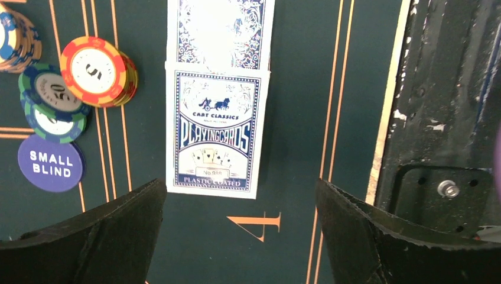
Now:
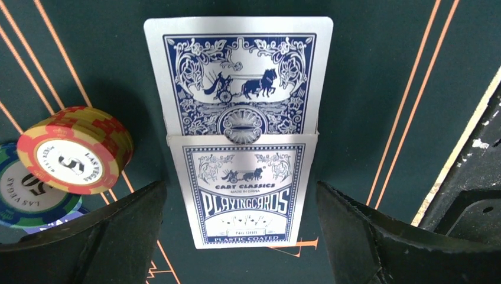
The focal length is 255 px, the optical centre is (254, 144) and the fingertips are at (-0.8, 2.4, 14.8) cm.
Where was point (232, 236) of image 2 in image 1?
[200, 177]
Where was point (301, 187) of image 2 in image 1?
[258, 123]
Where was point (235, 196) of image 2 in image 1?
[206, 126]
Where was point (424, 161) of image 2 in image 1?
[360, 128]
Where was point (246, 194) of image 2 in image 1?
[216, 125]
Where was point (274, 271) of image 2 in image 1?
[237, 262]
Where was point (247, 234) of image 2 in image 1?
[213, 174]
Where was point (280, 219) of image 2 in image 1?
[242, 159]
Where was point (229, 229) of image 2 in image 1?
[198, 167]
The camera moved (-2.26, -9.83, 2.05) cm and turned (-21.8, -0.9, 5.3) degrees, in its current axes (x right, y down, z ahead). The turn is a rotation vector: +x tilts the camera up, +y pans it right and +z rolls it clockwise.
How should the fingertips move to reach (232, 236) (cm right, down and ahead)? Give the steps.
In image 1: (200, 177)
Lens distortion: small
With the camera's turn undone = (200, 177) rotated by (21.8, 0.9, -5.3) degrees = (202, 83)
Parallax in y = 83 - 236 = -153 px
Pixels from centre = 83 - 144 = -61 px
Depth = (focal length · move down - pixels from centre · move ahead) / parallax = (255 · (-9.83) - (-61) · 2.05) / (-153) = (-2506.65 - (-125.05)) / (-153) = -2381.6 / (-153) = 15.6 cm
Right of the camera = (x - centre x) · depth / focal length = (232 - 254) · 15.6 / 255 = -1.3 cm
Down from the camera = (y - centre y) · depth / focal length = (236 - 144) · 15.6 / 255 = 5.6 cm
Offset = (right, down, depth) - fingertips = (-1.3, 5.6, 15.6) - (-0.8, 2.4, 14.8) = (-0.5, 3.2, 0.8) cm
Would closing now pinch that exact spot? no
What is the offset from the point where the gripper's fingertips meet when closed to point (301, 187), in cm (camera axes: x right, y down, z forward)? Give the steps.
In image 1: (258, 123)
Lens distortion: small
With the camera's turn undone = (258, 123) rotated by (21.8, 0.9, -5.3) degrees = (256, 16)
Parallax in y = 16 - 187 = -171 px
Pixels from centre = 16 - 144 = -128 px
Depth = (focal length · move down - pixels from centre · move ahead) / parallax = (255 · (-9.83) - (-128) · 2.05) / (-171) = (-2506.65 - (-262.4)) / (-171) = -2244.25 / (-171) = 13.1 cm
Right of the camera = (x - centre x) · depth / focal length = (301 - 254) · 13.1 / 255 = 2.4 cm
Down from the camera = (y - centre y) · depth / focal length = (187 - 144) · 13.1 / 255 = 2.2 cm
Offset = (right, down, depth) - fingertips = (2.4, 2.2, 13.1) - (-0.8, 2.4, 14.8) = (3.2, -0.2, -1.7) cm
Would closing now pinch that exact spot? maybe
